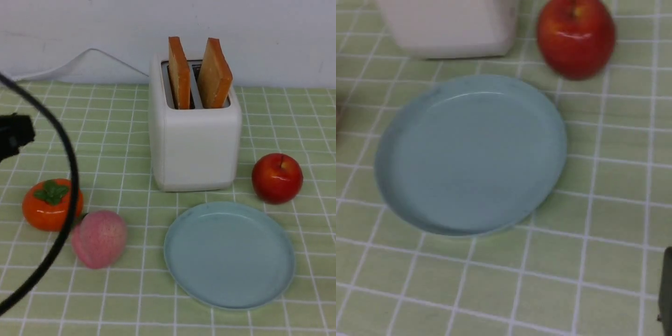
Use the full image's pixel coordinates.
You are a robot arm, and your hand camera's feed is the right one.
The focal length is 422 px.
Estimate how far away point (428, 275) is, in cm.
36.2
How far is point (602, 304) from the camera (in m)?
0.324
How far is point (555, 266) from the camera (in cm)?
34.6
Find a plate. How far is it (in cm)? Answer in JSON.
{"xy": [471, 154], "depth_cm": 41.8}
